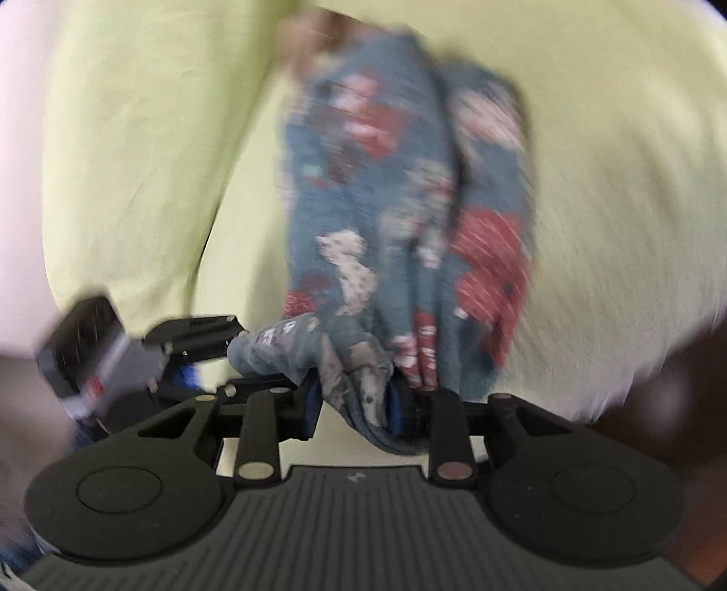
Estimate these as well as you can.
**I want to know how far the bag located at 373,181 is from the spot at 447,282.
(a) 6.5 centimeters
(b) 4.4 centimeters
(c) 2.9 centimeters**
(a)

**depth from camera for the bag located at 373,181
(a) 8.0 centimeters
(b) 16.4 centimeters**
(b)

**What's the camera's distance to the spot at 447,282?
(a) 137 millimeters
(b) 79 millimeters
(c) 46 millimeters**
(a)

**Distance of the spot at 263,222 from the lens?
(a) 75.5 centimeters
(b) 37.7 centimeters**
(b)

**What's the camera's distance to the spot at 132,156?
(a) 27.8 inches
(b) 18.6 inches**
(b)

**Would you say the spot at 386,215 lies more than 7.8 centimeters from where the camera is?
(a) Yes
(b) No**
(a)

